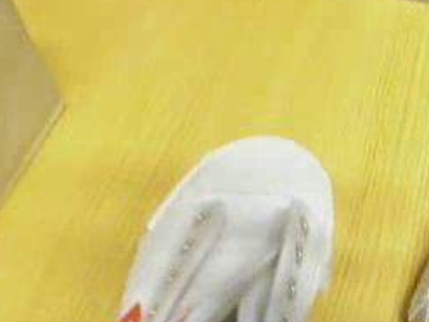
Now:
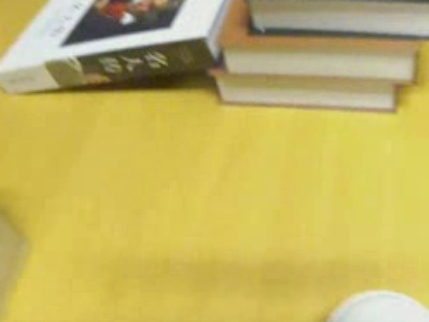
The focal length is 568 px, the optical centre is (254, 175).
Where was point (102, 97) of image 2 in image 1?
out of view
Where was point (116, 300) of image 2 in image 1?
[165, 178]
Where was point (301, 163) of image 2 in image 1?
[406, 54]
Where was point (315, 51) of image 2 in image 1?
out of view
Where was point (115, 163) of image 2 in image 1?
[181, 30]
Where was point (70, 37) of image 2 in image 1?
out of view
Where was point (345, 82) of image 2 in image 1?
out of view
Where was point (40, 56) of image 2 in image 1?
out of view
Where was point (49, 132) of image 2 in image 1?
out of view
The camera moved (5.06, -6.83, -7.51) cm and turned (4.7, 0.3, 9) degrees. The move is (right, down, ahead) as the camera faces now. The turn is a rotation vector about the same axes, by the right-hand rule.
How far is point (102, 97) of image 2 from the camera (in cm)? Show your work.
Same point in image 1: out of view, so can't triangulate
Estimated depth ≈ 55.9 cm
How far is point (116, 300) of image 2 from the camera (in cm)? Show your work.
Same point in image 1: (165, 178)
Lens distortion: too large to triangulate
Estimated depth ≈ 39.8 cm
